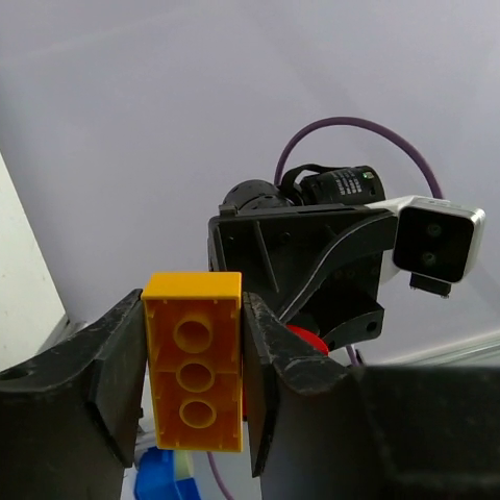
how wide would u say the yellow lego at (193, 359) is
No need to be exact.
3 centimeters
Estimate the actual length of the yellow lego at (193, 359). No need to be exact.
6 centimeters
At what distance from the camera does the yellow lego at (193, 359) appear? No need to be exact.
13 centimeters
